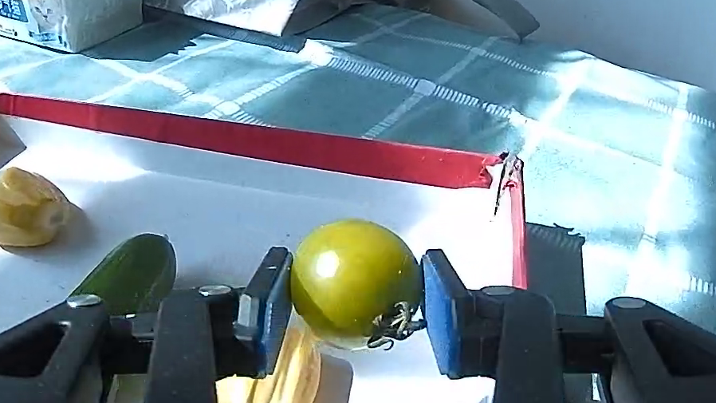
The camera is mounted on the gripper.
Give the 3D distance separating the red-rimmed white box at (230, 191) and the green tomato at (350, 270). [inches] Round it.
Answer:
They're about 7 inches apart.
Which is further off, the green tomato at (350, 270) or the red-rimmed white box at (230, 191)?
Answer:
The red-rimmed white box is further.
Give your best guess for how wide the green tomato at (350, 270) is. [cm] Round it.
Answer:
I'd say 3 centimeters.
